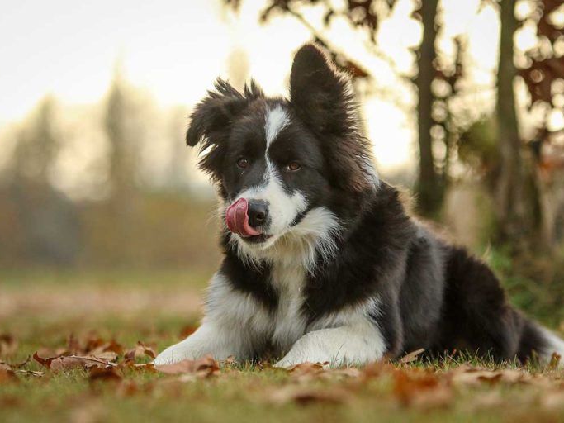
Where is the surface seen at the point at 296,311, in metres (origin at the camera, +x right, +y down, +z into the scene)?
(0.09, 0.63, 4.68)

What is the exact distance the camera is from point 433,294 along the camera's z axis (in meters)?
5.20

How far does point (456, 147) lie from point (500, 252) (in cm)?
135

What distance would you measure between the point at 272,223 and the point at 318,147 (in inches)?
27.6

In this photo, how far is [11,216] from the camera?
2333 cm

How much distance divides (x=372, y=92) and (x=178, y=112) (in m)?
33.6

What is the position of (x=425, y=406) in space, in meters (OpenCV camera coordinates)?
(0.51, 0.69, 2.63)

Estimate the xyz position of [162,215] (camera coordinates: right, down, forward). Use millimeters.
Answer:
(-4222, 131, 26132)

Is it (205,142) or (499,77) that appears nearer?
(205,142)

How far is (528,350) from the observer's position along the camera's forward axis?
5739 mm

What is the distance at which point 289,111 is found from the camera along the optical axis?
4.72m

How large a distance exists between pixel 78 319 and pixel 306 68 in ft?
19.2

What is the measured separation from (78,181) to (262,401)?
26500 mm

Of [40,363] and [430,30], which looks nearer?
[40,363]

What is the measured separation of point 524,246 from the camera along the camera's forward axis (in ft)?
26.3

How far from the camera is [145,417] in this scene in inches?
101

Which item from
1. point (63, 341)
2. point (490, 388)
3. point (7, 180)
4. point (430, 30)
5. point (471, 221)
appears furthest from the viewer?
point (7, 180)

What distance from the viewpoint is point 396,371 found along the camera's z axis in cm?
350

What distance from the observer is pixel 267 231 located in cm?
428

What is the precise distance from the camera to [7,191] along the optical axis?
23.9 meters

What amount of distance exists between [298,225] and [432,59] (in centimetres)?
399

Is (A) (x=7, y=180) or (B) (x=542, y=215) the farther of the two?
(A) (x=7, y=180)

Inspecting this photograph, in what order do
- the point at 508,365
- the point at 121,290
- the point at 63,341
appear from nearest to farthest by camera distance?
the point at 508,365 → the point at 63,341 → the point at 121,290
